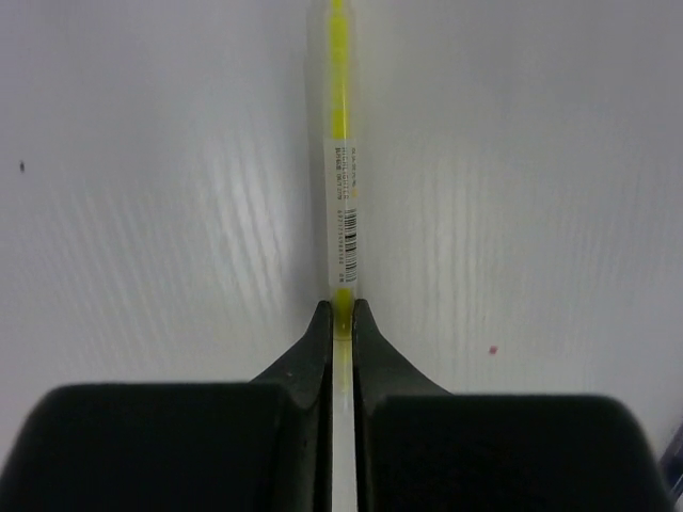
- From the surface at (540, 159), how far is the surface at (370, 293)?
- 7.1 centimeters.
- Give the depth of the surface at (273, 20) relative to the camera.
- 11.9 centimeters.
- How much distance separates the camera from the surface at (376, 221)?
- 14.0 centimeters.
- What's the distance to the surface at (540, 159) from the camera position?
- 13.4 centimeters.
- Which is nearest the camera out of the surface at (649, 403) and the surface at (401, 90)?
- The surface at (401, 90).
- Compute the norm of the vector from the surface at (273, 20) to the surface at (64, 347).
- 13.7 centimeters.
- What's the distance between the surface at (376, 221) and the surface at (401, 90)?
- 4.1 centimeters.
